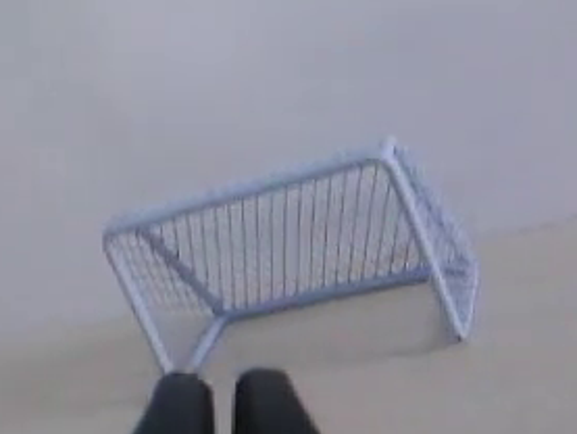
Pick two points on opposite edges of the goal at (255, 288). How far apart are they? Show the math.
True size: about 22.0 cm
Edge pixels: (139, 323), (459, 229)
Apparent size = sqrt((459 - 139)^2 + (323 - 229)^2) = 334 px
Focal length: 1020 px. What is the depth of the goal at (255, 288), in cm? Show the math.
Distance = focal length * true size / apparent size = 1020 * 22.0 / 334 = 67.2 cm
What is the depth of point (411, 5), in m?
0.668
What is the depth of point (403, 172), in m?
0.577
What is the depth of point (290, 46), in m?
0.709
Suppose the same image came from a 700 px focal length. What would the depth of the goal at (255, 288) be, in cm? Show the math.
Distance = focal length * true size / apparent size = 700 * 22.0 / 334 = 46.1 cm
